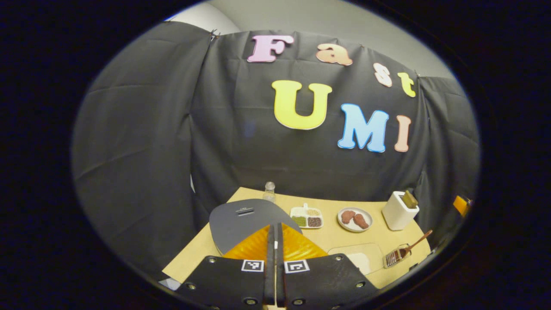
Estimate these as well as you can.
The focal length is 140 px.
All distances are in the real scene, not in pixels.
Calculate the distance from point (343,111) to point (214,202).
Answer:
1217 mm
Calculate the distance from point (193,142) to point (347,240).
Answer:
1099 mm
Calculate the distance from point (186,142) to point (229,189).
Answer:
479 mm
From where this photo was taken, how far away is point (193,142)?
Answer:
799 mm
